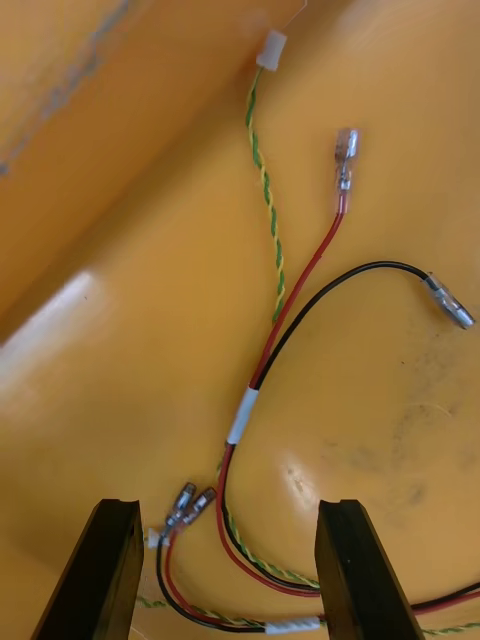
<question>Camera distance of point x=232, y=59, in centimeters? Reply in plain English.</question>
<answer>In this image, the depth of point x=232, y=59 is roughly 9.6 cm.</answer>
<question>Please give distance of point x=206, y=303 from point x=358, y=141. I need it in centimeters. Reply in plain English.</question>
<answer>The vector from point x=206, y=303 to point x=358, y=141 has a length of 6.7 cm.</answer>
<question>Range to point x=239, y=560, in centimeters? Reply in plain English.</question>
<answer>The camera is separated from point x=239, y=560 by 16.0 cm.</answer>
